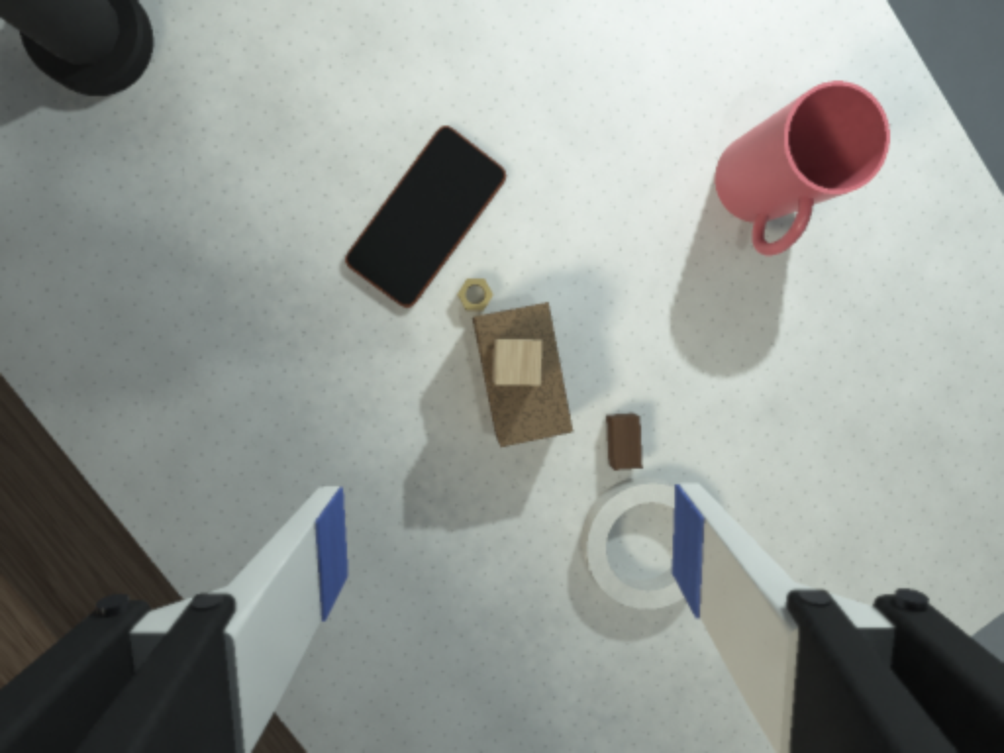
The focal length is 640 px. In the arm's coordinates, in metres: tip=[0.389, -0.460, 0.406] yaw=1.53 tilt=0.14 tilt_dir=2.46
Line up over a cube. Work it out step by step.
Cube: pixel (516, 361)
Going straight down, the gripper lands at: (469, 392)
Gap right in the image ≈ 0.032 m
Gap up in the image ≈ 0.029 m
Image right, in the arm's axes = (cos(yaw), sin(yaw)) = (cos(1.53), sin(1.53)) = (0.041, 0.999)
Image up, in the arm's axes = (-sin(yaw), cos(yaw)) = (-0.999, 0.041)
Move = gap right · image right + gap up · image up = 0.032 · (0.041, 0.999) + 0.029 · (-0.999, 0.041) = (-0.028, 0.033) m
New position = tip + move = (0.389, -0.460) + (-0.028, 0.033) = (0.361, -0.427) m
Distance to move = √((-0.028)² + 0.033²) = 0.043 m
Lined up to begin with (within 0.02 m)? 0.043 ≥ 0.02, so no
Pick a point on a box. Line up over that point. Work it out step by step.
Box: pixel (524, 404)
Going straight down, the gripper lands at: (469, 392)
Gap right in the image ≈ 0.040 m
Gap up in the image ≈ -0.005 m
Image right, in the arm's axes = (cos(yaw), sin(yaw)) = (cos(1.53), sin(1.53)) = (0.041, 0.999)
Image up, in the arm's axes = (-sin(yaw), cos(yaw)) = (-0.999, 0.041)
Move = gap right · image right + gap up · image up = 0.040 · (0.041, 0.999) + (-0.005) · (-0.999, 0.041) = (0.007, 0.040) m
New position = tip + move = (0.389, -0.460) + (0.007, 0.040) = (0.396, -0.420) m
Distance to move = √(0.007² + 0.040²) = 0.041 m
Lined up to begin with (within 0.02 m)? 0.041 ≥ 0.02, so no
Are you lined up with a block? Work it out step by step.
Block: pixel (624, 442)
Going straight down, the gripper lands at: (469, 392)
Gap right in the image ≈ 0.128 m
Gap up in the image ≈ -0.043 m
Image right, in the arm's axes = (cos(yaw), sin(yaw)) = (cos(1.53), sin(1.53)) = (0.041, 0.999)
Image up, in the arm's axes = (-sin(yaw), cos(yaw)) = (-0.999, 0.041)
Move = gap right · image right + gap up · image up = 0.128 · (0.041, 0.999) + (-0.043) · (-0.999, 0.041) = (0.048, 0.126) m
New position = tip + move = (0.389, -0.460) + (0.048, 0.126) = (0.437, -0.334) m
Distance to move = √(0.048² + 0.126²) = 0.135 m
Lined up (within 0.02 m)? 0.135 ≥ 0.02, so no
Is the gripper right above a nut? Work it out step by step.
Nut: pixel (475, 283)
Going straight down, the gripper lands at: (469, 392)
Gap right in the image ≈ 0.006 m
Gap up in the image ≈ 0.090 m
Image right, in the arm's axes = (cos(yaw), sin(yaw)) = (cos(1.53), sin(1.53)) = (0.041, 0.999)
Image up, in the arm's axes = (-sin(yaw), cos(yaw)) = (-0.999, 0.041)
Move = gap right · image right + gap up · image up = 0.006 · (0.041, 0.999) + 0.090 · (-0.999, 0.041) = (-0.090, 0.010) m
New position = tip + move = (0.389, -0.460) + (-0.090, 0.010) = (0.299, -0.450) m
Distance to move = √((-0.090)² + 0.010²) = 0.091 m
Lined up (within 0.02 m)? 0.091 ≥ 0.02, so no
